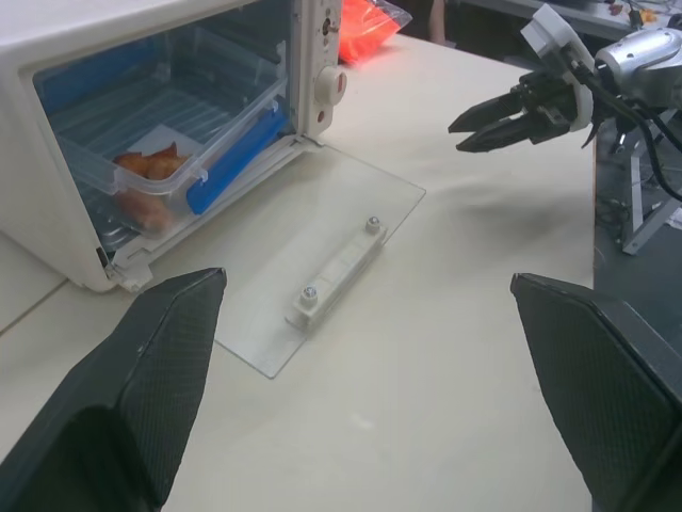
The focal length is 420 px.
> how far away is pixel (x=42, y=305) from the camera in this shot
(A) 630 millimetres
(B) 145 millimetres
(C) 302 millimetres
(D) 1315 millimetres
C
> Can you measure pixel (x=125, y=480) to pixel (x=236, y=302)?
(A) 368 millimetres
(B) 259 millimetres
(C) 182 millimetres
B
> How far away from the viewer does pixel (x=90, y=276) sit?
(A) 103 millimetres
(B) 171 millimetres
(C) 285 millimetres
C
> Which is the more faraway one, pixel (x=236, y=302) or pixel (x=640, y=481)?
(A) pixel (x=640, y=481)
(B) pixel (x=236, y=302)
B
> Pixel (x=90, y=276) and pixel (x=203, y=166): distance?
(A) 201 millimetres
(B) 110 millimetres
B
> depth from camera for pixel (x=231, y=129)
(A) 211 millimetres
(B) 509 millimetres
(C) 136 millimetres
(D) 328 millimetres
D
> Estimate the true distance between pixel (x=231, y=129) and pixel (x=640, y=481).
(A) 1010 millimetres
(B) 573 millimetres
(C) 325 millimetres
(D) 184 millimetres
C
